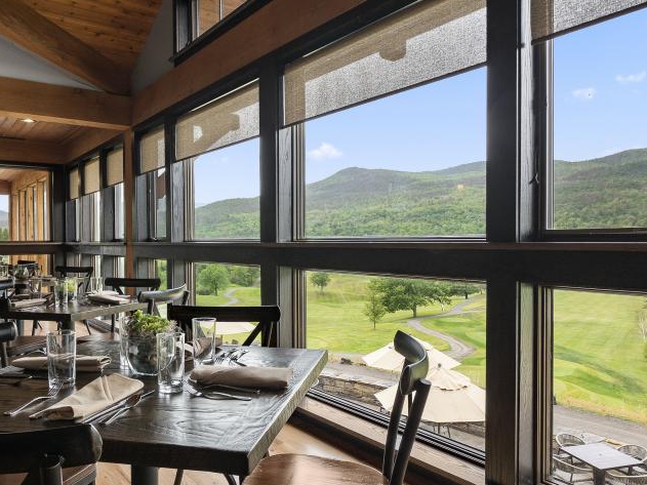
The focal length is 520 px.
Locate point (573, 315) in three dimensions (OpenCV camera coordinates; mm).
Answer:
(944, 275, 2004)

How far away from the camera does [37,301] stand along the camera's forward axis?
3.49m

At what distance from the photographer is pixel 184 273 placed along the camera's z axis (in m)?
4.96

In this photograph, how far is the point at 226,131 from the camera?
4067mm

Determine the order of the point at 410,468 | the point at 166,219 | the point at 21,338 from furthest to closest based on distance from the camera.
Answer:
the point at 166,219 > the point at 21,338 > the point at 410,468

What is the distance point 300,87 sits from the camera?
10.5 feet

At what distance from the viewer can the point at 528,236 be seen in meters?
2.05

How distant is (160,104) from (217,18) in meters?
1.06

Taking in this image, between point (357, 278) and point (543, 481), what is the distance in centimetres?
137

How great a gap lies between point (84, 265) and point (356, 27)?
20.9 feet

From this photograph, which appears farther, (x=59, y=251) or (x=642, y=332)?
(x=59, y=251)

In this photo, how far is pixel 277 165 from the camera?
340 cm

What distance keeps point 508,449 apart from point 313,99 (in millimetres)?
2104

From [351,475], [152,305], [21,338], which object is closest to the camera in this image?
[351,475]

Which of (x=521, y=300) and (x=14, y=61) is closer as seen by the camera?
(x=521, y=300)

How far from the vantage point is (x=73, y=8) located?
16.6 ft

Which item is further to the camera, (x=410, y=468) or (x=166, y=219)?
(x=166, y=219)

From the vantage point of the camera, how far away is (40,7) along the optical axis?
5.06 meters

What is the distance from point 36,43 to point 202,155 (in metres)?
2.14

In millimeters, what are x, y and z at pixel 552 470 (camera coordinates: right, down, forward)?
(891, 889, 2064)

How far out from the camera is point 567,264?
6.13ft

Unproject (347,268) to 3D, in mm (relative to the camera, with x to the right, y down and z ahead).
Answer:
(128, 141, 2878)

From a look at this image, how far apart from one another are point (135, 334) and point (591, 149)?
1.71m
